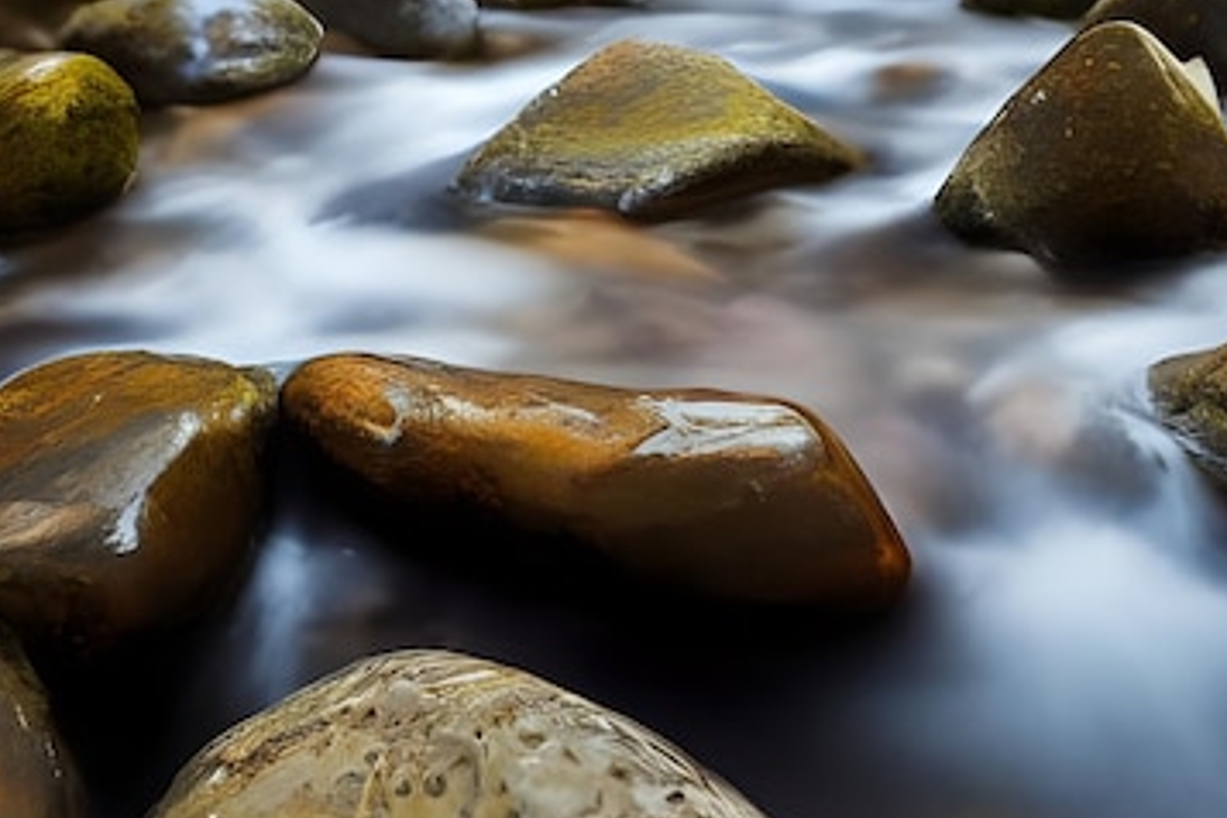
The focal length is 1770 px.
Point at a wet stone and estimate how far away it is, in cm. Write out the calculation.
Pixel: (613, 472)
Edge pixels: (283, 396), (902, 548)
Span in the image = sqrt((902 - 283)^2 + (548 - 396)^2) = 637 px
Real span ≈ 24.3 cm
Depth = focal length * real span / span in the image = 1770 * 24.3 / 637 = 67.5 cm
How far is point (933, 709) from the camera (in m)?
0.654
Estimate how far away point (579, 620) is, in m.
0.676
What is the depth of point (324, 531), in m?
0.724
